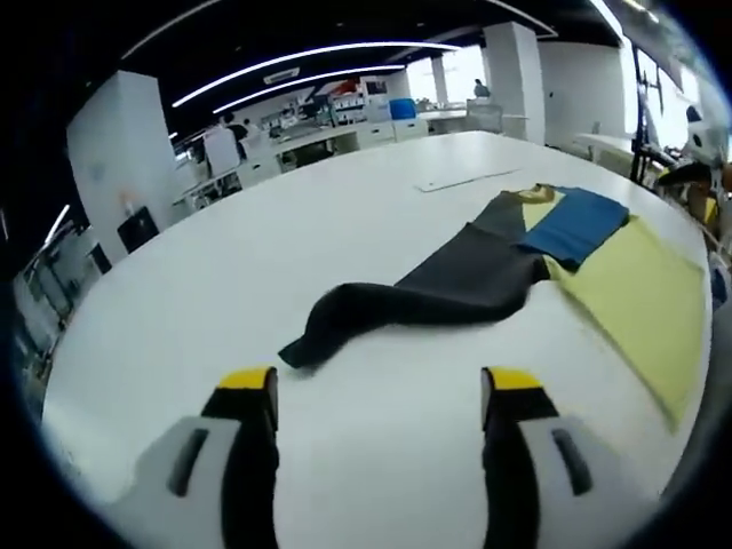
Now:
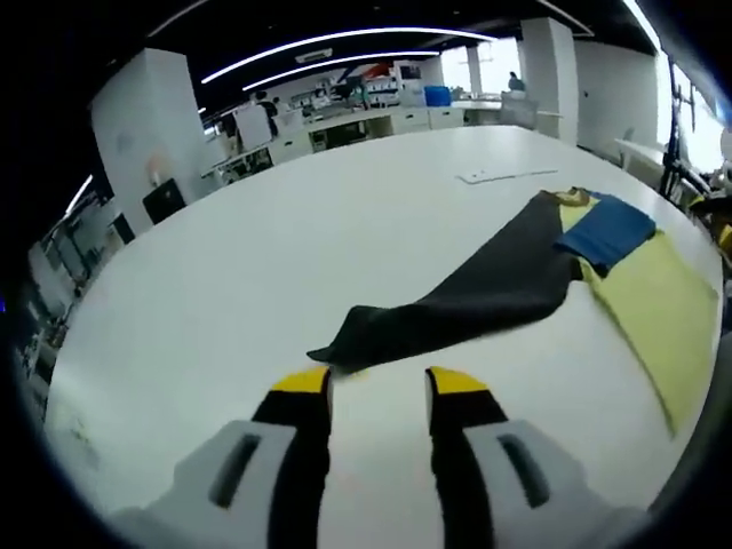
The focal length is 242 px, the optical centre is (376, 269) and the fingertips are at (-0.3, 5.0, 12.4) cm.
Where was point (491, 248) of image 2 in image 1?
[446, 253]
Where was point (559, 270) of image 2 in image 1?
[522, 271]
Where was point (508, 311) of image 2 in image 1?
[467, 313]
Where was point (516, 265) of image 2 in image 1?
[472, 270]
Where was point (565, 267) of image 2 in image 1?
[529, 268]
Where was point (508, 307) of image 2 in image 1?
[468, 308]
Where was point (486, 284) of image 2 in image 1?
[445, 286]
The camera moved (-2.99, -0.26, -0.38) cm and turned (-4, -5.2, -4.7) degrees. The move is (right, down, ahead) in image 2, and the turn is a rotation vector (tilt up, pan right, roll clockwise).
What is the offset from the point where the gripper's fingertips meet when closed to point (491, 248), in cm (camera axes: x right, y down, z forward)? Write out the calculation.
Same point in image 1: (446, 253)
Lens distortion: too large to triangulate
Depth by eye ≈ 27.4 cm
Right of the camera ≈ 14.2 cm
Down from the camera ≈ -2.5 cm
From the fingertips = (right, down, depth) − fingertips = (14.2, -2.5, 27.4) − (-0.3, 5.0, 12.4) = (14.5, -7.5, 15.0) cm
Between the fingers? no
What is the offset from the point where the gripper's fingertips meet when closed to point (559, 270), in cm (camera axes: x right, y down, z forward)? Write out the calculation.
Same point in image 1: (522, 271)
Lens distortion: too large to triangulate
Depth by eye ≈ 21.6 cm
Right of the camera ≈ 20.8 cm
Down from the camera ≈ 0.1 cm
From the fingertips = (right, down, depth) − fingertips = (20.8, 0.1, 21.6) − (-0.3, 5.0, 12.4) = (21.1, -4.9, 9.2) cm
Between the fingers? no
